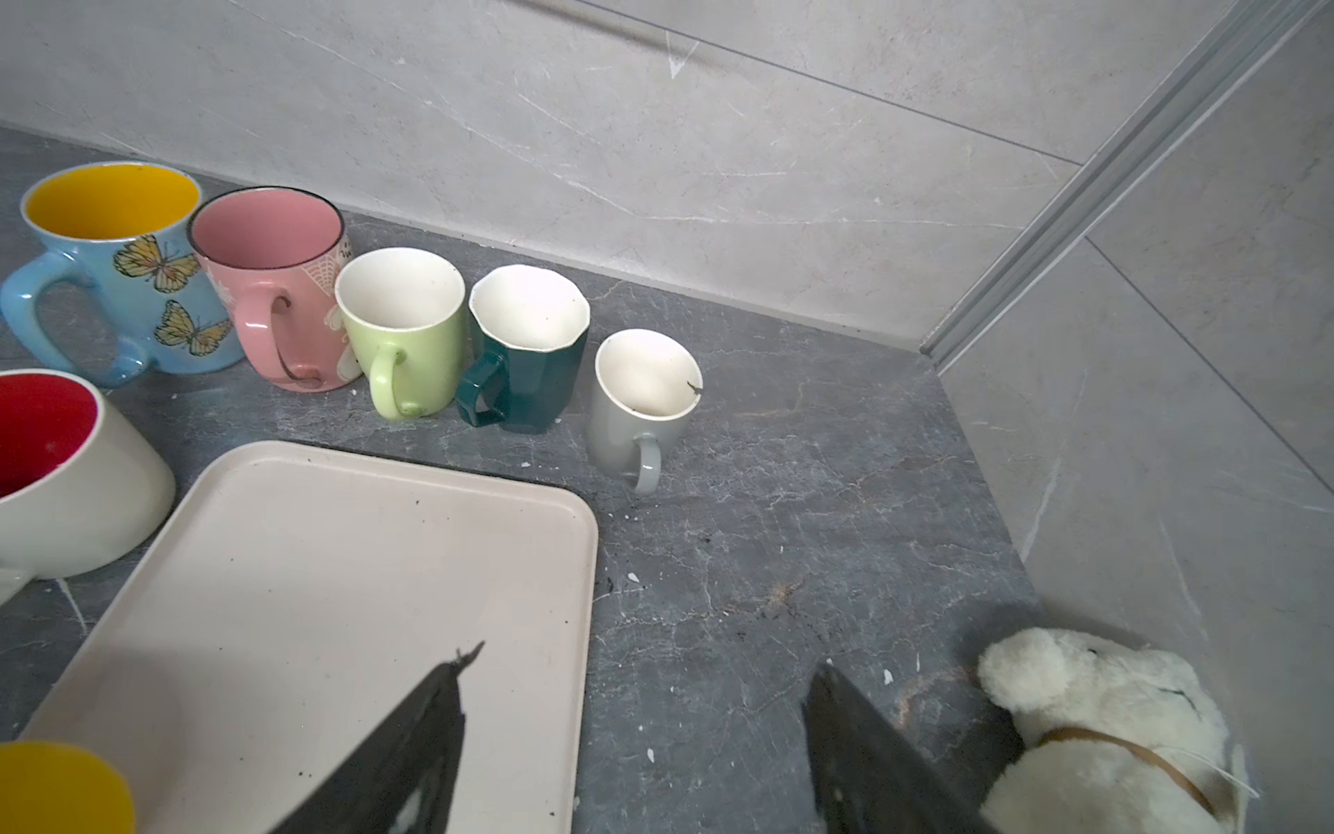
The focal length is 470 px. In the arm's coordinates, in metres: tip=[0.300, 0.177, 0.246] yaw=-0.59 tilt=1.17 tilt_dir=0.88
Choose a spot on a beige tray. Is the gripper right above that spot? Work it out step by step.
Beige tray: pixel (326, 568)
Going straight down, the gripper lands at: (550, 781)
Gap right in the image ≈ -0.161 m
Gap up in the image ≈ 0.102 m
Image right, in the arm's axes = (cos(yaw), sin(yaw)) = (cos(-0.59), sin(-0.59)) = (0.831, -0.556)
Image up, in the arm's axes = (-sin(yaw), cos(yaw)) = (0.556, 0.831)
Move = gap right · image right + gap up · image up = -0.161 · (0.831, -0.556) + 0.102 · (0.556, 0.831) = (-0.077, 0.174) m
Target = tip + move = (0.300, 0.177) + (-0.077, 0.174) = (0.223, 0.351) m
Distance to move = √((-0.077)² + 0.174²) = 0.190 m
Lined up (within 0.02 m)? 0.190 ≥ 0.02, so no
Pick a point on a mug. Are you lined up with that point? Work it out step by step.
Mug: pixel (271, 244)
Going straight down, the gripper lands at: (550, 781)
Gap right in the image ≈ -0.240 m
Gap up in the image ≈ 0.271 m
Image right, in the arm's axes = (cos(yaw), sin(yaw)) = (cos(-0.59), sin(-0.59)) = (0.831, -0.556)
Image up, in the arm's axes = (-sin(yaw), cos(yaw)) = (0.556, 0.831)
Move = gap right · image right + gap up · image up = -0.240 · (0.831, -0.556) + 0.271 · (0.556, 0.831) = (-0.049, 0.359) m
Target = tip + move = (0.300, 0.177) + (-0.049, 0.359) = (0.251, 0.536) m
Distance to move = √((-0.049)² + 0.359²) = 0.362 m
Lined up (within 0.02 m)? 0.362 ≥ 0.02, so no
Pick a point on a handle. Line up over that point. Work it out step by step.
Handle: pixel (132, 363)
Going straight down, the gripper lands at: (550, 781)
Gap right in the image ≈ -0.322 m
Gap up in the image ≈ 0.209 m
Image right, in the arm's axes = (cos(yaw), sin(yaw)) = (cos(-0.59), sin(-0.59)) = (0.831, -0.556)
Image up, in the arm's axes = (-sin(yaw), cos(yaw)) = (0.556, 0.831)
Move = gap right · image right + gap up · image up = -0.322 · (0.831, -0.556) + 0.209 · (0.556, 0.831) = (-0.151, 0.353) m
Target = tip + move = (0.300, 0.177) + (-0.151, 0.353) = (0.149, 0.530) m
Distance to move = √((-0.151)² + 0.353²) = 0.384 m
Lined up before the move (within 0.02 m)? 0.384 ≥ 0.02, so no
